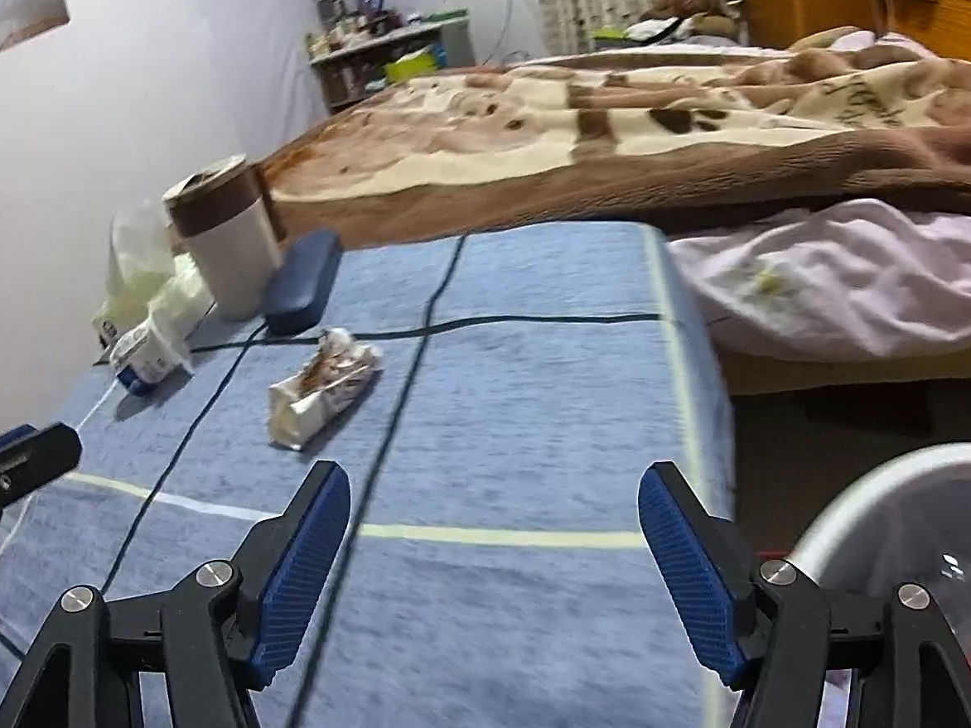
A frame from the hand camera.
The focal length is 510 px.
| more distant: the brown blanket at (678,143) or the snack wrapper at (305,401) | The brown blanket |
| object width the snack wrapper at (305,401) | 0.035 metres |
